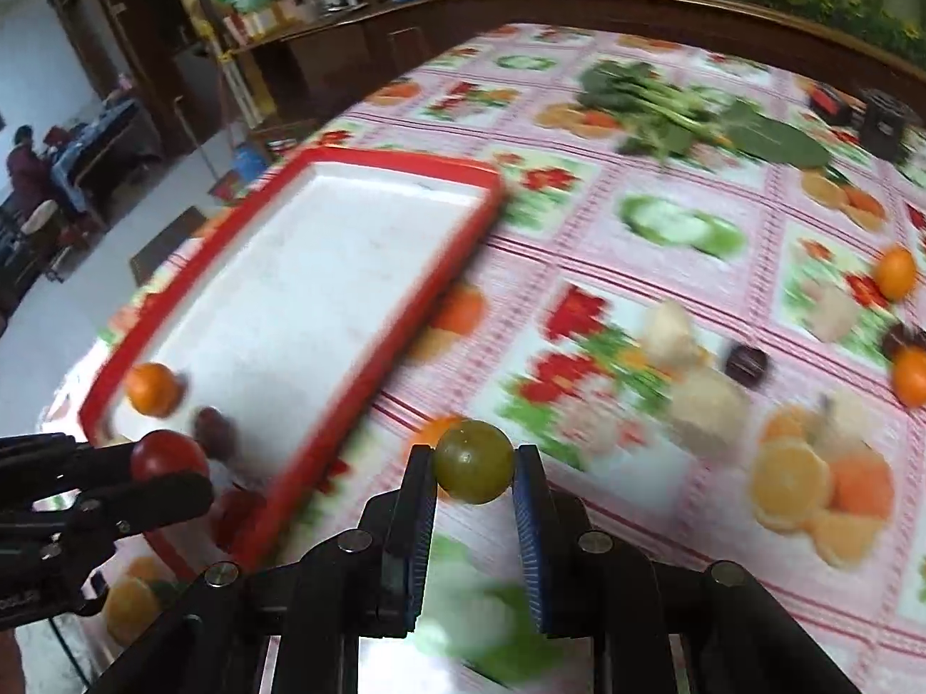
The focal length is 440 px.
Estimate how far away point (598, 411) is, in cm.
19.1
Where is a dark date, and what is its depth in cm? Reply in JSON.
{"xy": [748, 362], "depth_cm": 17.1}
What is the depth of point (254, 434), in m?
0.21
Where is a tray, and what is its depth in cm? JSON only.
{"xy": [394, 332], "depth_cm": 21.0}
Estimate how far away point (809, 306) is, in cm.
19.4
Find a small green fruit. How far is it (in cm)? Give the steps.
Location: (474, 451)
Opposite edges: (468, 502), (478, 421)
Size in pixels = sqrt((478 - 468)**2 + (502 - 421)**2) = 82 px
Physical size ~ 2.2 cm
Distance from the camera = focal length * physical size / size in pixels = 440 * 2.2 / 82 = 11.8 cm
